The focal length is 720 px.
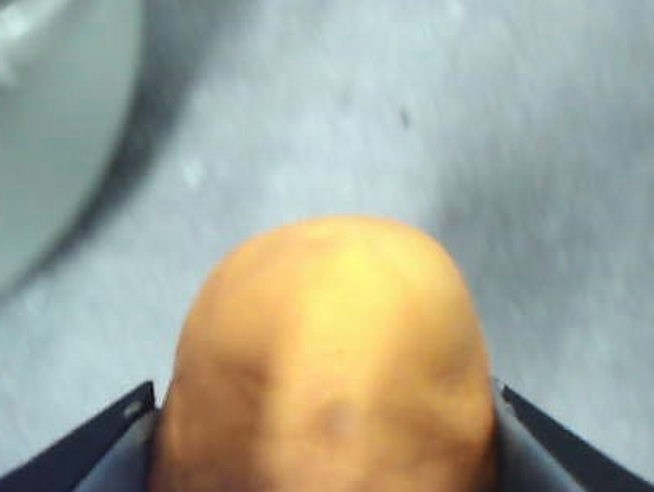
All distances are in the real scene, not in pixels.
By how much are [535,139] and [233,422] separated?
0.210m

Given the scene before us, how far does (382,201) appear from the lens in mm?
280

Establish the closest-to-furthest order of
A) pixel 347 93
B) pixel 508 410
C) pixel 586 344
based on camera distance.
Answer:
pixel 508 410 → pixel 586 344 → pixel 347 93

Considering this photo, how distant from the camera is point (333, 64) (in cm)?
29.0

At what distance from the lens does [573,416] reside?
0.851 ft

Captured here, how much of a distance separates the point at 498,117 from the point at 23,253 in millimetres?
183

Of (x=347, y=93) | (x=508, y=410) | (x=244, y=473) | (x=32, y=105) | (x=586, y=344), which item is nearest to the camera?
(x=244, y=473)

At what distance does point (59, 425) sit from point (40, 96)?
0.454ft

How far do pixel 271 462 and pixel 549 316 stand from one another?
19.5cm

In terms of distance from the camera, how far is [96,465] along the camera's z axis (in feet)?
0.315

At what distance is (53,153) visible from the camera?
23.2 cm

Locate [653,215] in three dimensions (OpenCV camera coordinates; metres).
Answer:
(0.119, -0.011, 0.265)

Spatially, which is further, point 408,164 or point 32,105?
point 408,164

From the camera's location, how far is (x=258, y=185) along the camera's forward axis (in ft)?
0.944

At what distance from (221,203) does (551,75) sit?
5.40 inches

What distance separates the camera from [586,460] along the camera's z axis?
0.100m

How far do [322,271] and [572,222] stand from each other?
188mm

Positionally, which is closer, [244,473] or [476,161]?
[244,473]

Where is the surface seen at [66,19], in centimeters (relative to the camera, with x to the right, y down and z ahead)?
(-6.4, -5.6, 17.9)

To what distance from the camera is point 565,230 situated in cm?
26.9

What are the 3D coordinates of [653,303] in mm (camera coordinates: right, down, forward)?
(118, 21, 261)

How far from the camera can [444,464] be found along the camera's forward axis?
102mm
